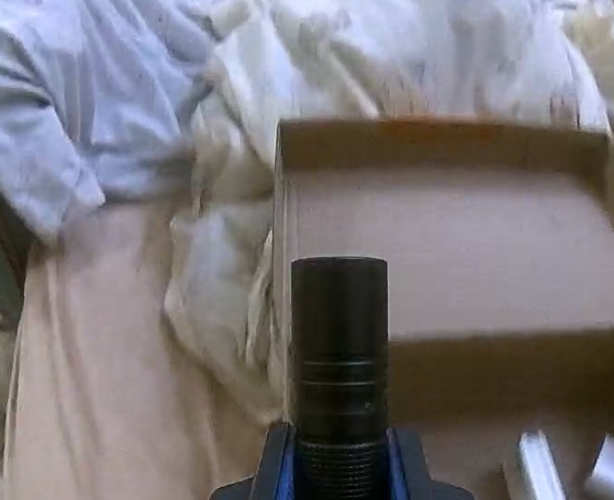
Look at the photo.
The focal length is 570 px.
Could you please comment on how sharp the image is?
The image is rather soft and slightly blurry, with little fine detail.
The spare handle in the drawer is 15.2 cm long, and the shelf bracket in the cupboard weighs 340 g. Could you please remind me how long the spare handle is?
The spare handle is 15.2 cm long.
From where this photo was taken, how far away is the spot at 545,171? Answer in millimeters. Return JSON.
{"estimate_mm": 467}
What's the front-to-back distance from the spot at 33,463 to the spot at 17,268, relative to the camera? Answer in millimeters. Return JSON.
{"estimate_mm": 158}
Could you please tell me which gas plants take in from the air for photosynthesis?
Plants take in carbon dioxide for photosynthesis.
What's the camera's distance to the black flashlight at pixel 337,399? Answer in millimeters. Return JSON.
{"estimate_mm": 104}
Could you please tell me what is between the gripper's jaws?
A black cylinder, like a flashlight
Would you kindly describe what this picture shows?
A gripper holds a black, flashlight-like cylinder in front of an open cardboard box, with rumpled pale fabric behind and to the left.
